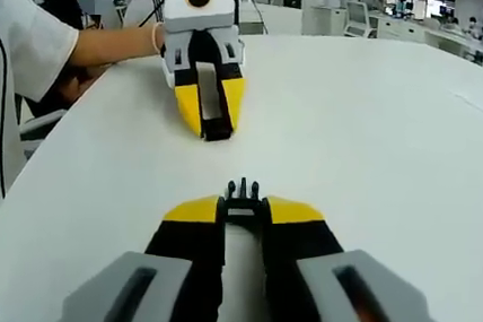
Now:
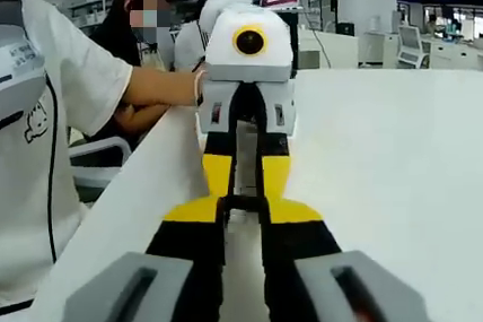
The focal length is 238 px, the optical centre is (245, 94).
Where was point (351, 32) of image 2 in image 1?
[298, 5]
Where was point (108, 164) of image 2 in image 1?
hidden
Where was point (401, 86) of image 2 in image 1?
[336, 48]
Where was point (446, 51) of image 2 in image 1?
[393, 27]
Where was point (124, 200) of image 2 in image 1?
[62, 144]
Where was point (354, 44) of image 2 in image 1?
[300, 17]
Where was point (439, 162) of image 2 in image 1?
[365, 108]
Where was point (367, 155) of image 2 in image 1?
[289, 99]
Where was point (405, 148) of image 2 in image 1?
[330, 96]
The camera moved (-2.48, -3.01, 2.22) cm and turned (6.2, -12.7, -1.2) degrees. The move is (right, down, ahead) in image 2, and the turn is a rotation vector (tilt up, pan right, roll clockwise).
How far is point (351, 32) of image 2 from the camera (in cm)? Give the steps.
Same point in image 1: (298, 5)
Lens distortion: too large to triangulate
Depth by eye ≈ 433.8 cm
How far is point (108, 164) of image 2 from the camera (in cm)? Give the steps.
Same point in image 1: hidden, so can't triangulate
Depth by eye ≈ 63.3 cm
